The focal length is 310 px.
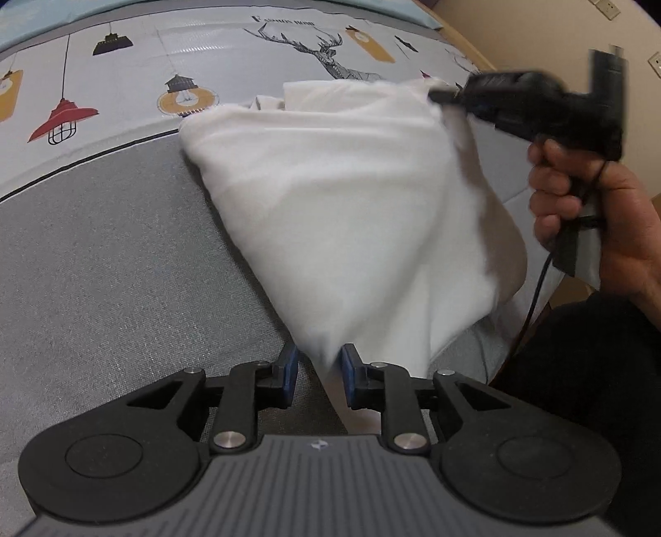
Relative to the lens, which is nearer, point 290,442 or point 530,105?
point 290,442

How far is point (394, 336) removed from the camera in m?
0.181

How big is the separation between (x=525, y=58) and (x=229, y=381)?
149.7cm

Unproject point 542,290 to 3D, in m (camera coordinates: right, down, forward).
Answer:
(0.320, 0.020, 0.367)

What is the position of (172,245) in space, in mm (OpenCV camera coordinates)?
(-103, -21, 192)

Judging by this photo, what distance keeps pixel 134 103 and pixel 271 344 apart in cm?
25.8

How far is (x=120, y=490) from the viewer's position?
0.121 feet

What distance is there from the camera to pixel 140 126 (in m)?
0.215

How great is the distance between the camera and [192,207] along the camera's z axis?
0.207 metres

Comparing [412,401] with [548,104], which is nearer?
[412,401]

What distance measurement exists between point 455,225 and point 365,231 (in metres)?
0.086

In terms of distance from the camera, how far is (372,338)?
172 millimetres

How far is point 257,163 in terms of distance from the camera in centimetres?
18.2

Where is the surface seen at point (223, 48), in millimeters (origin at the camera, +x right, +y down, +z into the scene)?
(-126, -290, 298)

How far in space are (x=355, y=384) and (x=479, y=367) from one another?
218 mm

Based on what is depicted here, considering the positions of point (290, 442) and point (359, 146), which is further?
point (359, 146)

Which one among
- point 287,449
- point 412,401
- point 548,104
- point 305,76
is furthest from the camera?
point 305,76

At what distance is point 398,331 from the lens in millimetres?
183

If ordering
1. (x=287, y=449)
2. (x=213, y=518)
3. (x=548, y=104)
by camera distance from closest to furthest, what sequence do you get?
(x=213, y=518), (x=287, y=449), (x=548, y=104)

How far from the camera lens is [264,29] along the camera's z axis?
0.350 m

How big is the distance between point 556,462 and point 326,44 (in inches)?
21.24

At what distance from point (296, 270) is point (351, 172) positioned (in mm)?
75

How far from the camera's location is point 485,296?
22.2 centimetres
